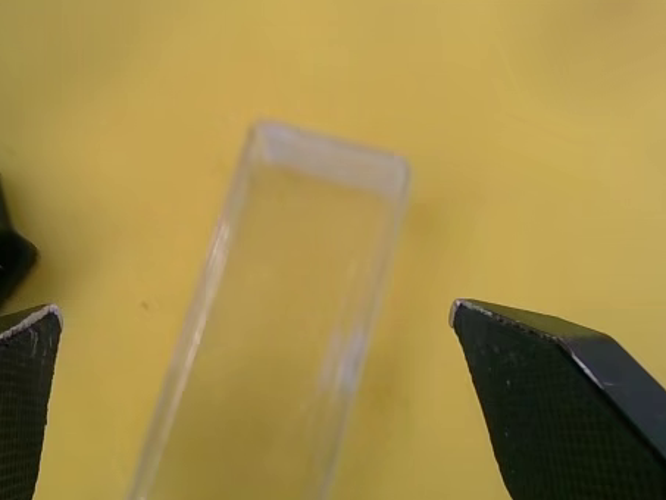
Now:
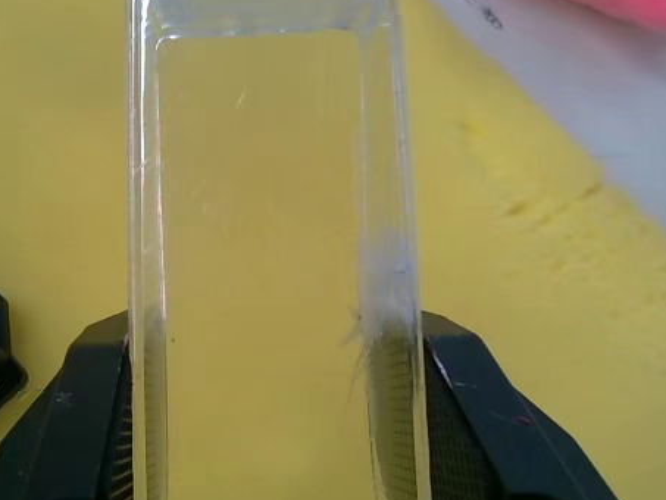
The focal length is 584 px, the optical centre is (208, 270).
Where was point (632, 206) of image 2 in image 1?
out of view
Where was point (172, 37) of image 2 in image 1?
moved
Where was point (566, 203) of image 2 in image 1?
out of view
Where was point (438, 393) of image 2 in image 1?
on the gripper
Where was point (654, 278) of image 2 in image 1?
out of view
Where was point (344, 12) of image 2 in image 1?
moved
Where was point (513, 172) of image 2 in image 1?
out of view
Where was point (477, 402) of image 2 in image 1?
on the gripper
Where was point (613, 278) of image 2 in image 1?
out of view
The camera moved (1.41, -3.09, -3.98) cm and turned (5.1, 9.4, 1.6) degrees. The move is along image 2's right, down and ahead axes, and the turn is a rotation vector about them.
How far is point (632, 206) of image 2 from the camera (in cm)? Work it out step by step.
In image 1: out of view, so can't triangulate
Estimated depth ≈ 23.8 cm
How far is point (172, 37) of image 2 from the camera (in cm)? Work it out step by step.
In image 1: it moved, so can't triangulate
Estimated depth ≈ 10.4 cm
